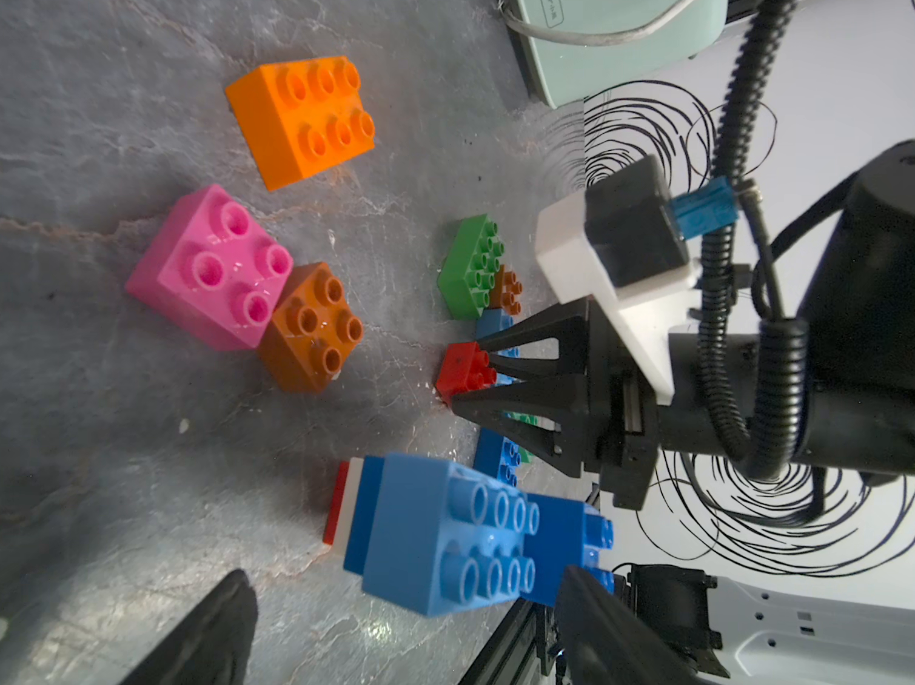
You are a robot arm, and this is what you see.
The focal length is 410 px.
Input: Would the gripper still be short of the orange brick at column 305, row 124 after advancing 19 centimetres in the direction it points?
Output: No
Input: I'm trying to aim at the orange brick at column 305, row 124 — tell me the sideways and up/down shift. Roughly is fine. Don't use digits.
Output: Left: three centimetres, then up: nine centimetres
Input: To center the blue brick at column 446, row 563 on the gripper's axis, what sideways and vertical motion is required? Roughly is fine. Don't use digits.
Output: Right: one centimetre, then up: one centimetre
